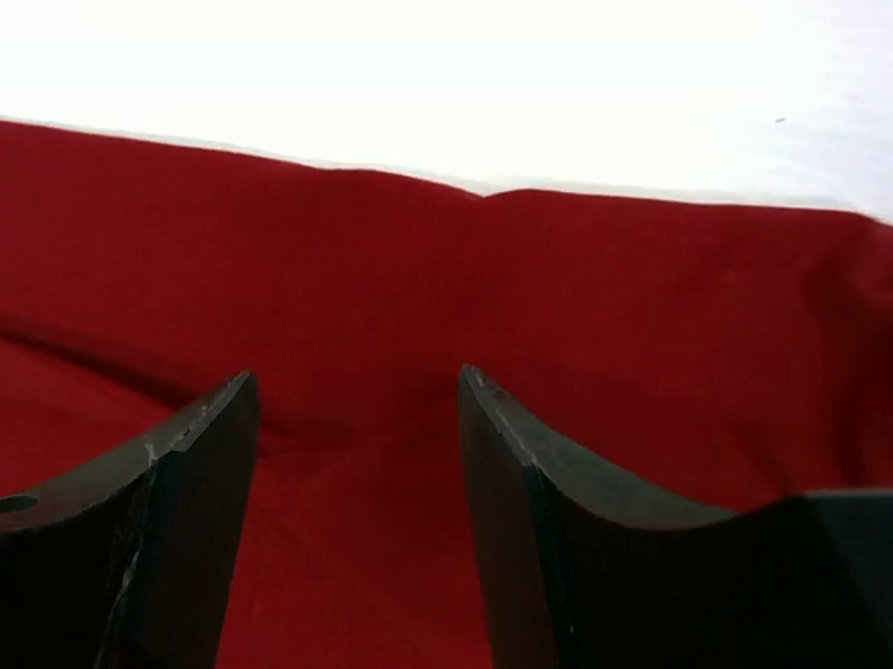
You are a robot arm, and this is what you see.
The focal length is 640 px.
From where the picture was taken, the red fabric seen at (62, 283) is about twenty-five centimetres away.
Taken left-right from the claw, the red fabric seen at (62, 283) is located twelve centimetres to the left.
